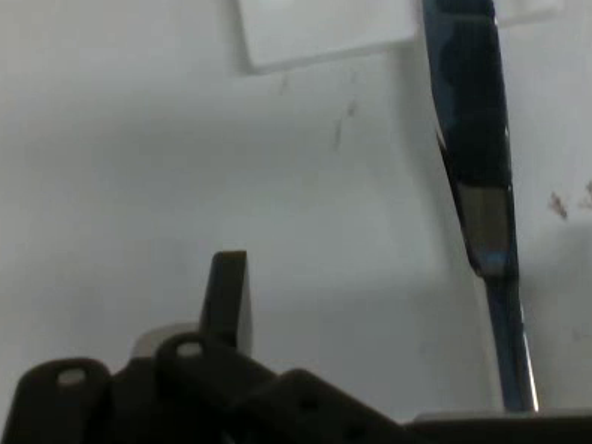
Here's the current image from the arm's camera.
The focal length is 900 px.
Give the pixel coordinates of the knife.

(467,108)

